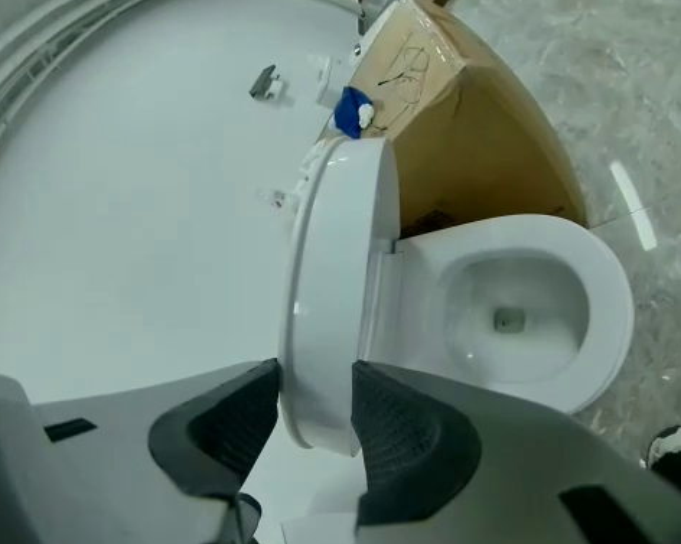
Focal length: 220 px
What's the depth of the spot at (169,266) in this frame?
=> 65.4 centimeters
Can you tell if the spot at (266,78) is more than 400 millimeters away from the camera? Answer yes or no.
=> yes
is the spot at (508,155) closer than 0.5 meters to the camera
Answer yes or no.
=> yes
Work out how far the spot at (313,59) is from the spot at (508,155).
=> 118.8 centimeters
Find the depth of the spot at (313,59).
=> 87.5 centimeters
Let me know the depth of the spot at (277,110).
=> 98.2 centimeters
